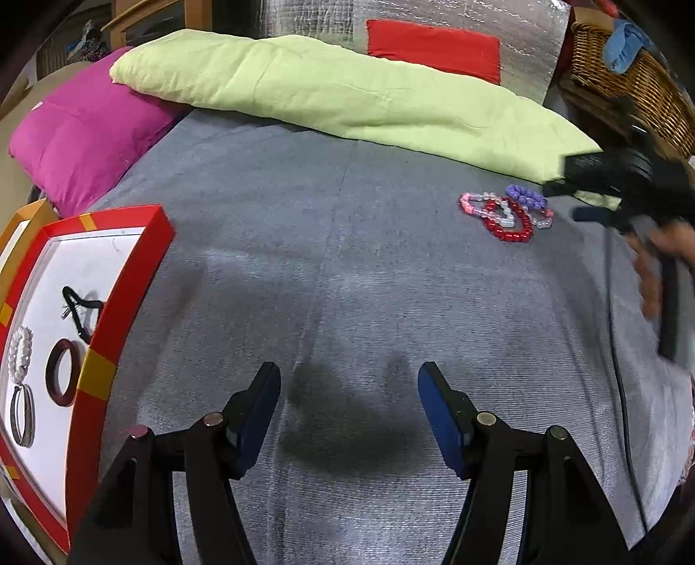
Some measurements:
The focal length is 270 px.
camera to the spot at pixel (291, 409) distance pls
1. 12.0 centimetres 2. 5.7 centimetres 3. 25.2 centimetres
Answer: 1.
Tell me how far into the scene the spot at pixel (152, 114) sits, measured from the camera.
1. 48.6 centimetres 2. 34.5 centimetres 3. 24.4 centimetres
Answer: 3.
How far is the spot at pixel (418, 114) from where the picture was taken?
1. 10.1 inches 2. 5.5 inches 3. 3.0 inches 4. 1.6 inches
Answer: 1.
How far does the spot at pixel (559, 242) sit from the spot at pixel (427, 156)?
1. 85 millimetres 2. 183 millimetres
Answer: 2.
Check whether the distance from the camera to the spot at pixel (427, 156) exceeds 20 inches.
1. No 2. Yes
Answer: 1.
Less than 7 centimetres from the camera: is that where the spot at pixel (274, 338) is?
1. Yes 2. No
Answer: 2.
